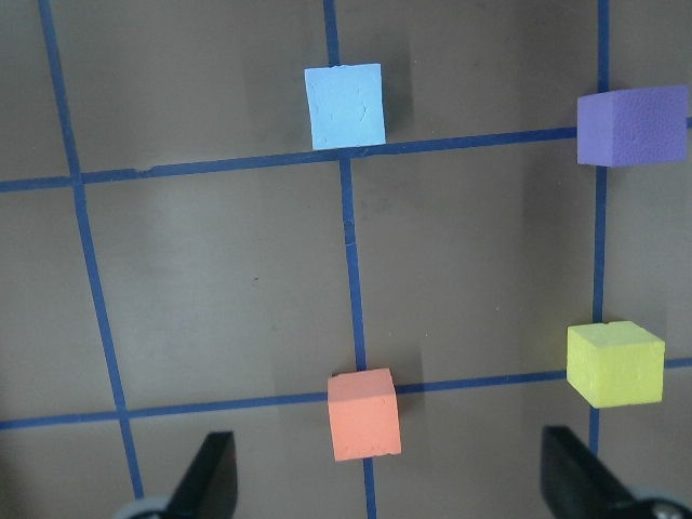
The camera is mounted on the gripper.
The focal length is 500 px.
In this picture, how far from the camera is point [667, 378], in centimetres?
51.3
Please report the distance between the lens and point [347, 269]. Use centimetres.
48.2
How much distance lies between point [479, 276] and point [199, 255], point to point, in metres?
0.268
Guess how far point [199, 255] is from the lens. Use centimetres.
47.6
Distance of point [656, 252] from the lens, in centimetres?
48.3
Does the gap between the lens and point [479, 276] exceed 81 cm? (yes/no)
No.
